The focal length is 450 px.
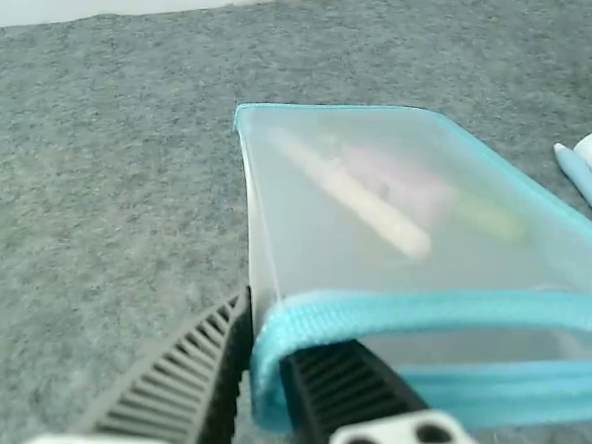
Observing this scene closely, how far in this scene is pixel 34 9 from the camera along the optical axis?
354 mm

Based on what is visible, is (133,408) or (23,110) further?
(23,110)

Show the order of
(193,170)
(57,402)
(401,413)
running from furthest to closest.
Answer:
(193,170) > (57,402) > (401,413)

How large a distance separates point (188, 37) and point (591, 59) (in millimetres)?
295

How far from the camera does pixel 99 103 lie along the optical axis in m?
0.289

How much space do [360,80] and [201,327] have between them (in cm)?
25.3

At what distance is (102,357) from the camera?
19.5 cm

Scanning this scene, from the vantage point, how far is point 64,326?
0.664 ft

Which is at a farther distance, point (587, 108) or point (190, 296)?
point (587, 108)

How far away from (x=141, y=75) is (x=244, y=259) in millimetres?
164

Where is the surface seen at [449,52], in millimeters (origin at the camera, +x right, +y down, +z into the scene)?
(114, -126, 340)

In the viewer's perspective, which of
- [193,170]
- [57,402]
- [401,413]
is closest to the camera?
[401,413]

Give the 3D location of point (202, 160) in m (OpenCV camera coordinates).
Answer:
(-0.053, -0.035, 0.259)

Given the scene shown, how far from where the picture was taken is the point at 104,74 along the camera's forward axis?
307 millimetres

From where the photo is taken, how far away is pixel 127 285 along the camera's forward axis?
0.213 metres

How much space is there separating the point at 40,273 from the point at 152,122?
0.110 meters

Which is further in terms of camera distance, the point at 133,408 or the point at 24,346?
the point at 24,346

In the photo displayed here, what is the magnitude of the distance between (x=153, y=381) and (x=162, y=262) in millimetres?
137

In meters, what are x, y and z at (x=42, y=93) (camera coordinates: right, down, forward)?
(-0.163, -0.083, 0.297)

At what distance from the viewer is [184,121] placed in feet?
0.913

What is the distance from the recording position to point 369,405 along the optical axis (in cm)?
8.2

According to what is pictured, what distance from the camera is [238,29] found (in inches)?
13.48

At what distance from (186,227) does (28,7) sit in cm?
25.4
